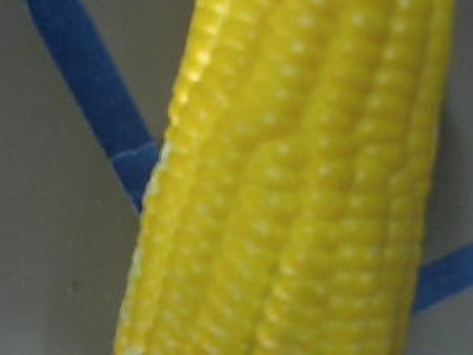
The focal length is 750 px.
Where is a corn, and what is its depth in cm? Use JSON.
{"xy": [289, 258], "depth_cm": 11.6}
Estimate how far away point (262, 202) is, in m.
0.115
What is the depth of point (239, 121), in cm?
11.5
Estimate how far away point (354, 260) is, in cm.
11.6
